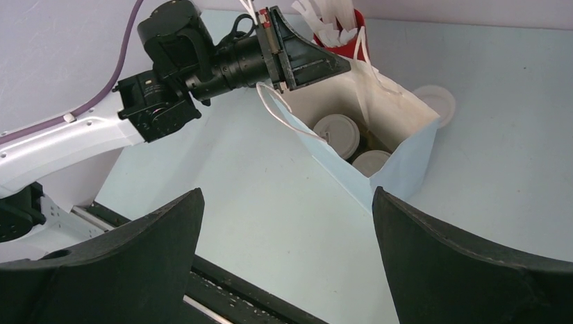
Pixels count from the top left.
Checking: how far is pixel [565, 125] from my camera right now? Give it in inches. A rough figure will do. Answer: Approx. 21 in.
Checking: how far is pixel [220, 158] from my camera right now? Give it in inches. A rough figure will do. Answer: Approx. 30 in.
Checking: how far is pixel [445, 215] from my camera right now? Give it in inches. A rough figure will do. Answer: Approx. 21 in.
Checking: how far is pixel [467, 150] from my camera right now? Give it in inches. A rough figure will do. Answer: Approx. 23 in.
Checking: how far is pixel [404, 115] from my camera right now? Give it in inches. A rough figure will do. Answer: Approx. 17 in.
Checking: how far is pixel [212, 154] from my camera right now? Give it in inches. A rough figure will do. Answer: Approx. 30 in.
